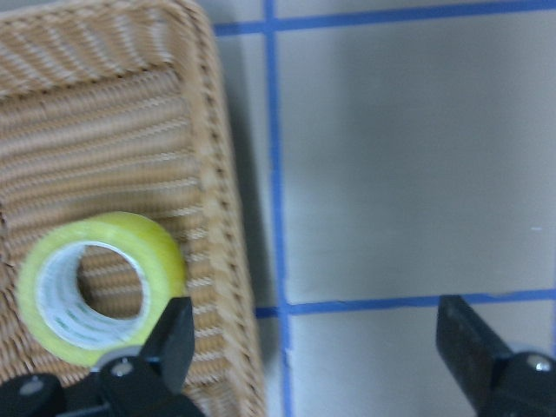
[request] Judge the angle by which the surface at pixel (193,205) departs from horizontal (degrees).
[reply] 2 deg
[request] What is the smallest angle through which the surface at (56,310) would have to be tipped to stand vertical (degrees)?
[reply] 10 deg
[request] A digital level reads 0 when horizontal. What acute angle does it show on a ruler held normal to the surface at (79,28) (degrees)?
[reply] 16 deg
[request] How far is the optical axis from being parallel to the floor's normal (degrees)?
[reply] 9 deg
